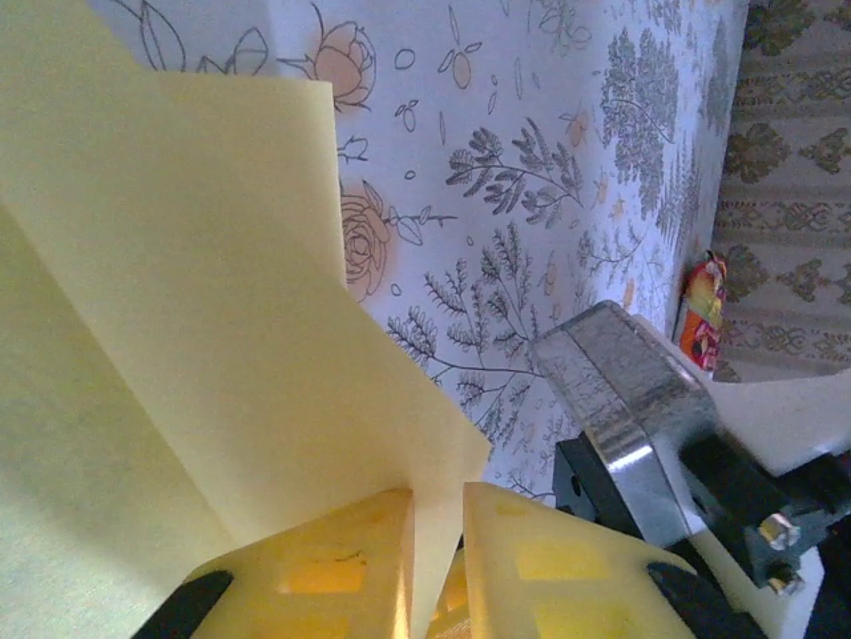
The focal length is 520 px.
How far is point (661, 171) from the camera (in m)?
0.347
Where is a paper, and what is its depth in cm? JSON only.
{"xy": [294, 413], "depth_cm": 9.6}
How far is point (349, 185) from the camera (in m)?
0.118
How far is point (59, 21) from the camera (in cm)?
6.5
